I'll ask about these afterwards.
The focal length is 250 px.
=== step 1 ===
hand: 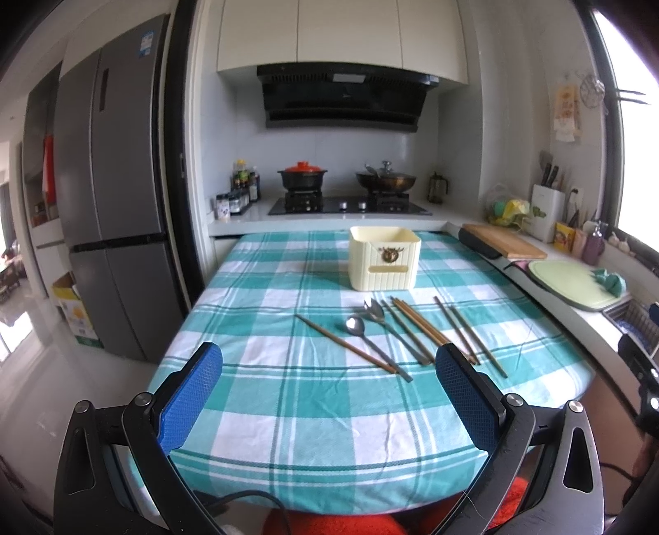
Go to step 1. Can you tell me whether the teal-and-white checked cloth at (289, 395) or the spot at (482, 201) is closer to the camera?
That's the teal-and-white checked cloth at (289, 395).
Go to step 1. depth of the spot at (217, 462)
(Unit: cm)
Approximately 22.1cm.
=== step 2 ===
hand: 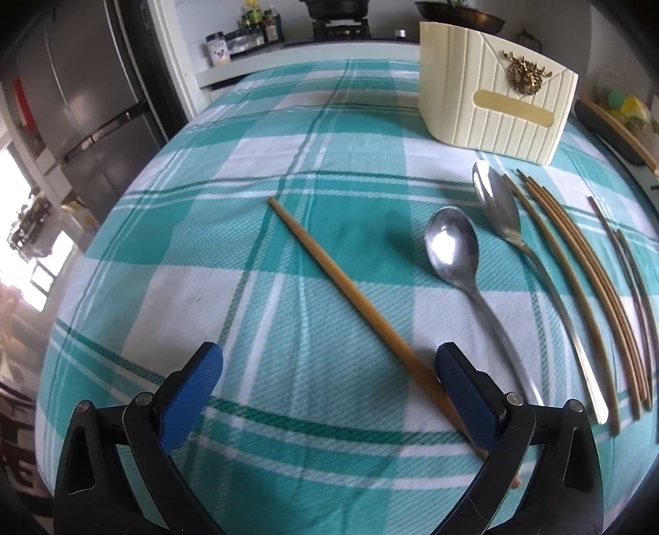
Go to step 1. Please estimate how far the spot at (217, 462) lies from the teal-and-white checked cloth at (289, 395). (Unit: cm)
Estimated: 14.5cm.
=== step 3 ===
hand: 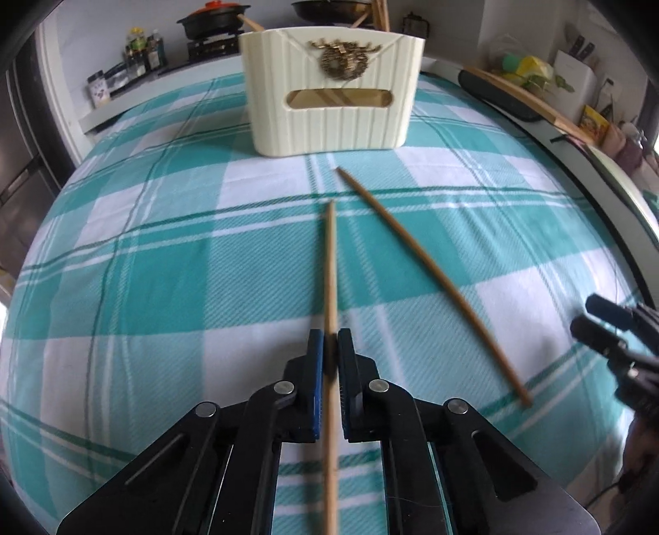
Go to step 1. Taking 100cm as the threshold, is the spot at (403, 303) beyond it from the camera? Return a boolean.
false
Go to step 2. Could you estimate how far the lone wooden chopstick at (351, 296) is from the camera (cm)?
Maybe 13.1cm.
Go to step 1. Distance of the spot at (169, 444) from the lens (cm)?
About 5.7cm from the camera.
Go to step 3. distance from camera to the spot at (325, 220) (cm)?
Around 17.6cm.
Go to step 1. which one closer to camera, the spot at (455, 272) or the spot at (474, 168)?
The spot at (455, 272), by the look of it.
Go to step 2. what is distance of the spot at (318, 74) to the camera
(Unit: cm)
About 40.8cm.
